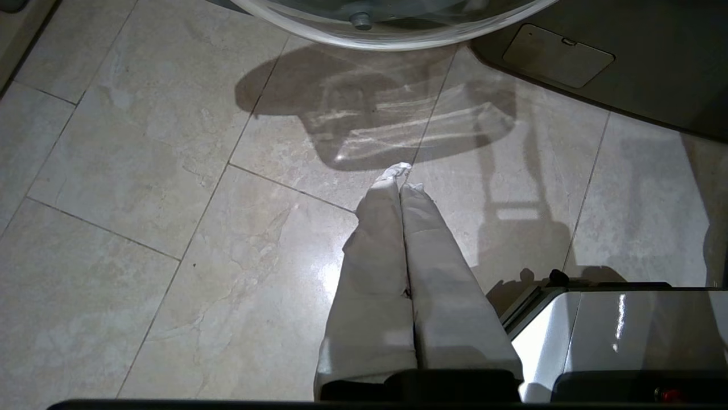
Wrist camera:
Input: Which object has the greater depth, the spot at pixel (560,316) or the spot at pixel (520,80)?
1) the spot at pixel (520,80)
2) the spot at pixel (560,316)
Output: 1
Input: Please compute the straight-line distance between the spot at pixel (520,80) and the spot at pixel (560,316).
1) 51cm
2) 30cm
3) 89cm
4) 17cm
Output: 1
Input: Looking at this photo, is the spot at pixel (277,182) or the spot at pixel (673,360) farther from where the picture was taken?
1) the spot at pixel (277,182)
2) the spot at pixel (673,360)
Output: 1
